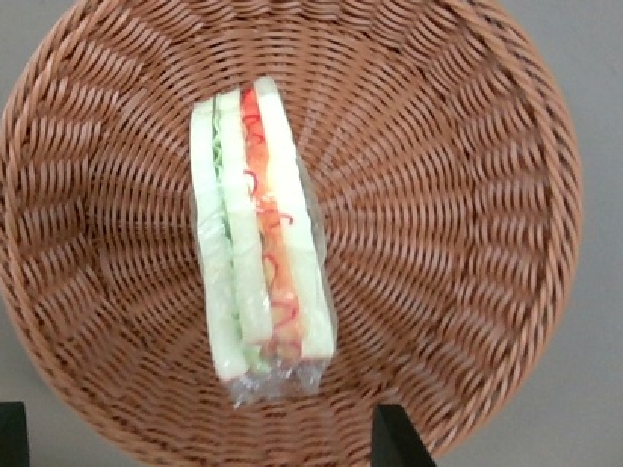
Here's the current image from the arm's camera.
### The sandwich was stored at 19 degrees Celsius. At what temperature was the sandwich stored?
The sandwich was stored at 19 degrees Celsius.

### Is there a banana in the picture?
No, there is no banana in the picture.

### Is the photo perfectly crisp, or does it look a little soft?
The photo looks a little soft, with fine details slightly blurred.

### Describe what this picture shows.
A sandwich in clear wrapping, with green and red-orange fillings between white bread, lies in a round brown woven basket on a grey surface, with dark gripper tips at the bottom edge.

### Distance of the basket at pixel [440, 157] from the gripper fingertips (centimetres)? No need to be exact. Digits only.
21

